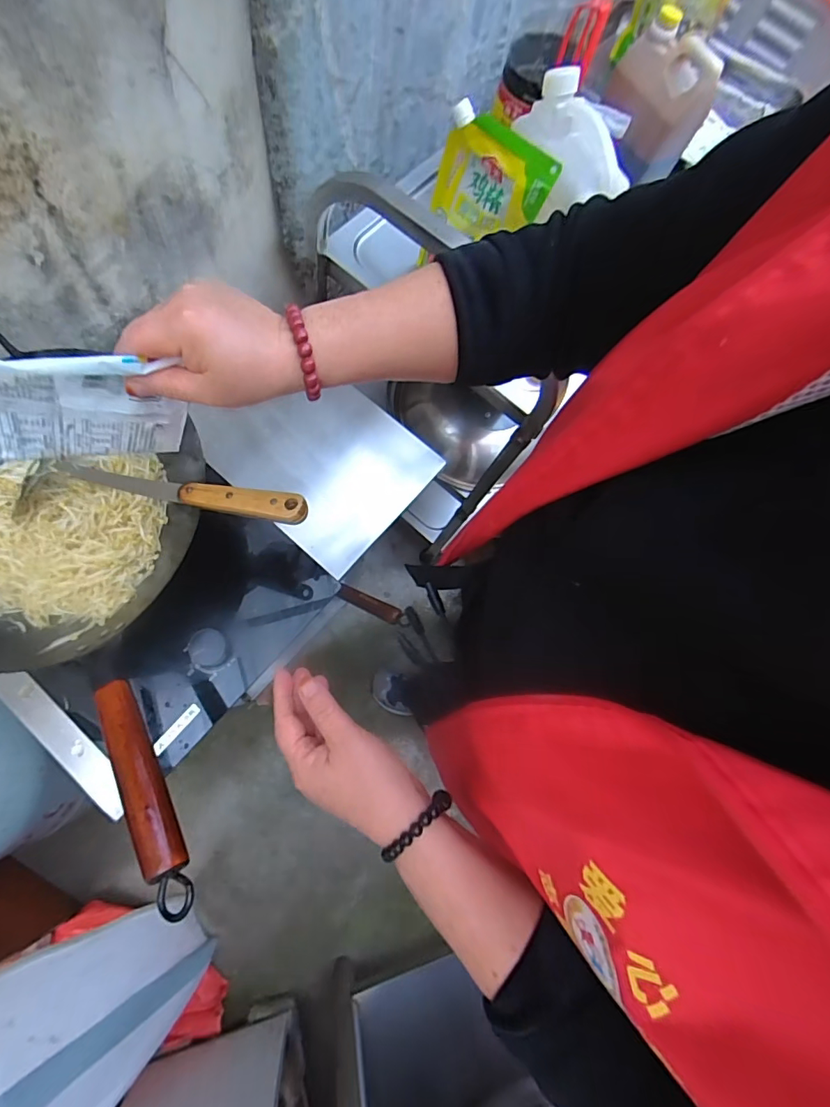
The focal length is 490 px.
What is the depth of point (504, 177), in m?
0.571
